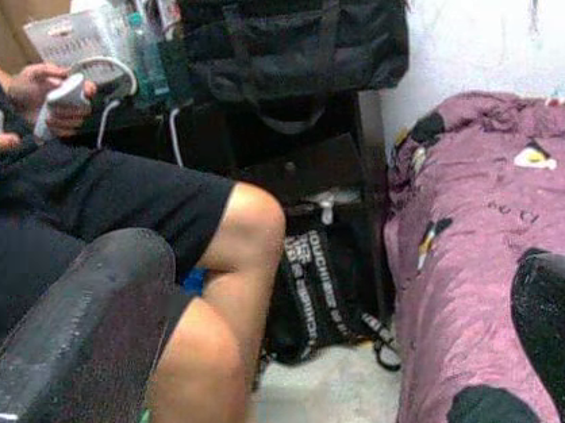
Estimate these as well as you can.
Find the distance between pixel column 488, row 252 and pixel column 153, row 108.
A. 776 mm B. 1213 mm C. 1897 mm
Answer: A. 776 mm
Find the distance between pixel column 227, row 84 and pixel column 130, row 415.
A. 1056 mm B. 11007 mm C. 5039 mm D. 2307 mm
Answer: A. 1056 mm
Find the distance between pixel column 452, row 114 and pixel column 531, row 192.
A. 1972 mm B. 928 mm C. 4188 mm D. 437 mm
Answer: D. 437 mm
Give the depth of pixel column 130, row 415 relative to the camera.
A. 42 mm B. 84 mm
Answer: B. 84 mm
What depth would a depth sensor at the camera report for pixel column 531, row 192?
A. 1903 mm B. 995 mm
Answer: B. 995 mm
